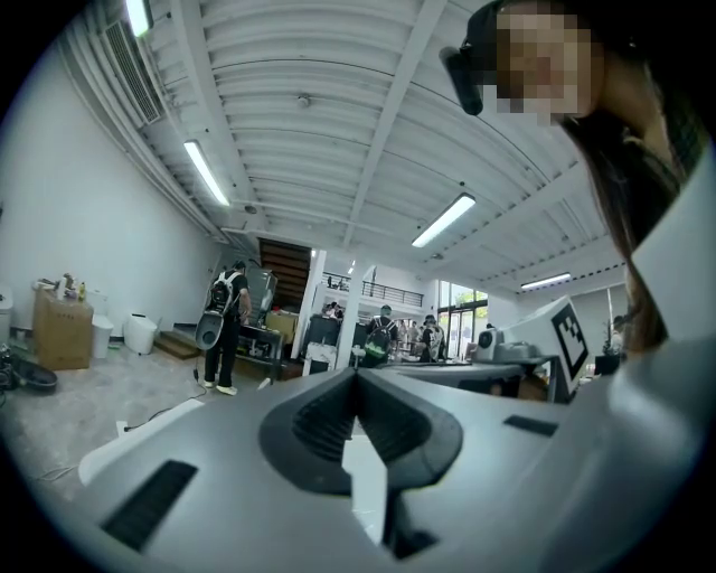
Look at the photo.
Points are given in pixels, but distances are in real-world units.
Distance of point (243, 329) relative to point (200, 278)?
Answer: Roughly 7.8 ft
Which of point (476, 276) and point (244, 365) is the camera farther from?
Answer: Point (476, 276)
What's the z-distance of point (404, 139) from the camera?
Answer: Roughly 4.1 ft
